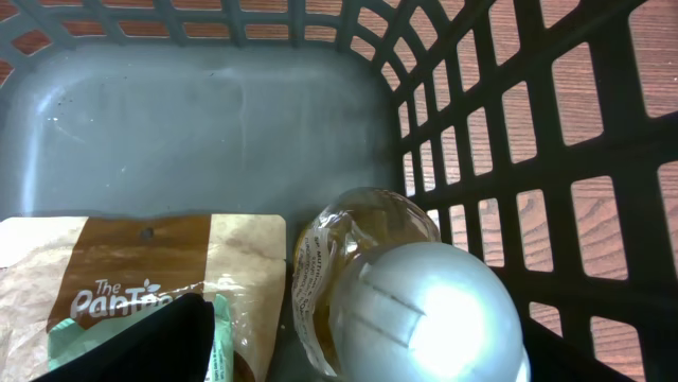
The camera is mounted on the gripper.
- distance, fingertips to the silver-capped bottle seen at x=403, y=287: 4.2 centimetres
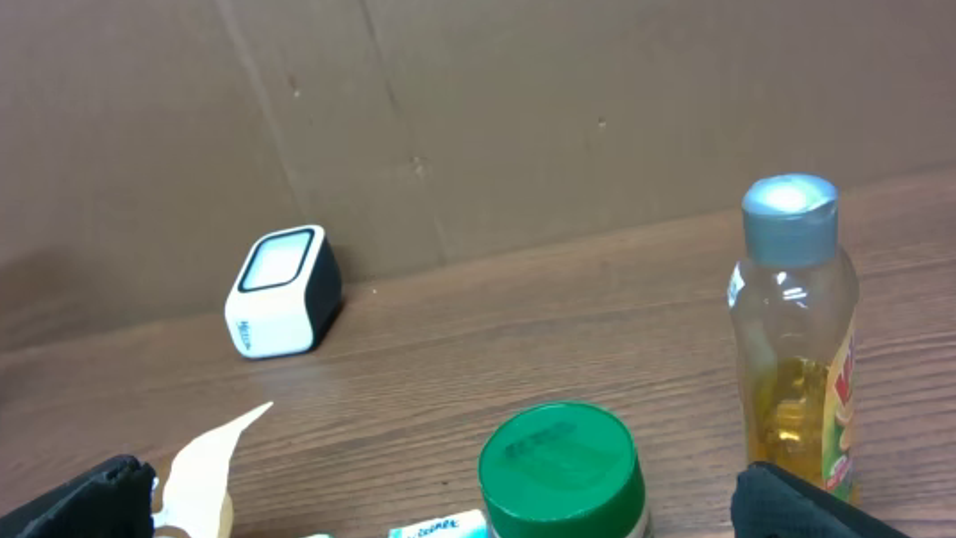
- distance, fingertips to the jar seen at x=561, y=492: 14.0 centimetres
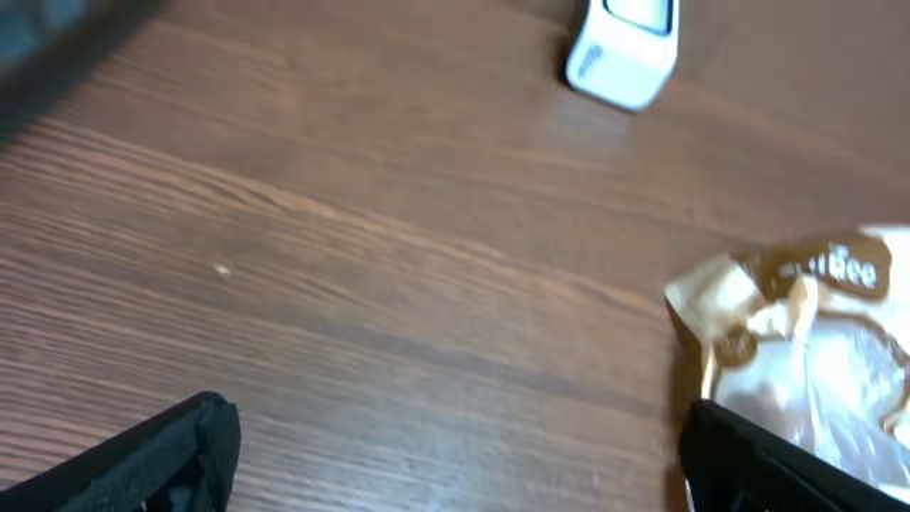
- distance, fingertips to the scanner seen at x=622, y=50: 40.4 centimetres
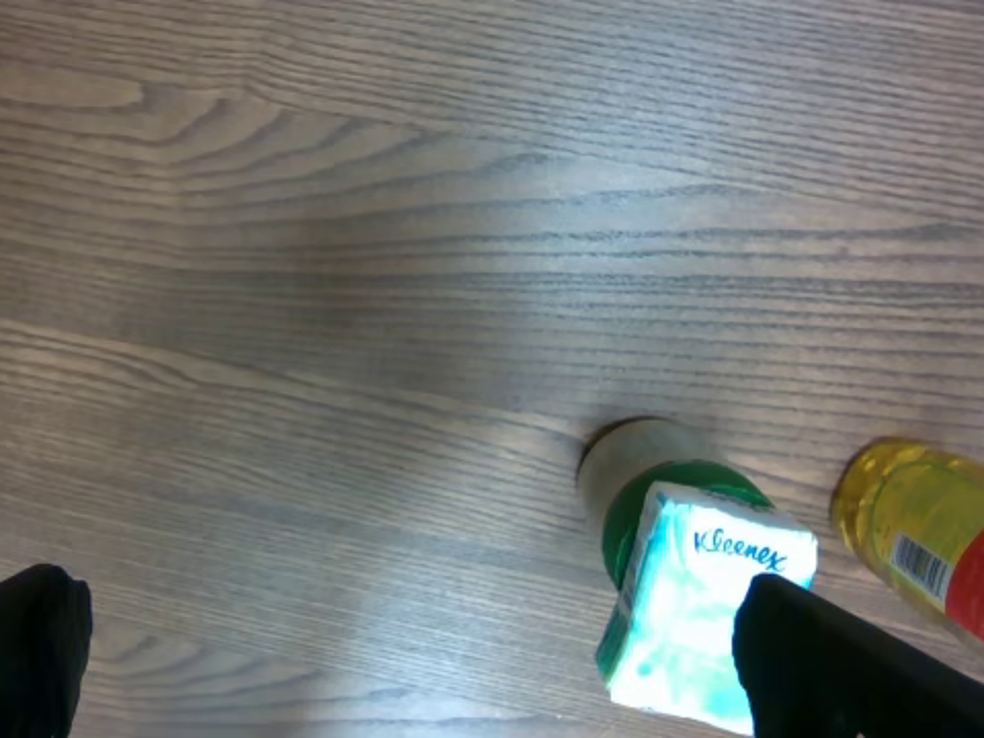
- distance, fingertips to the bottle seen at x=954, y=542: 26.0 centimetres
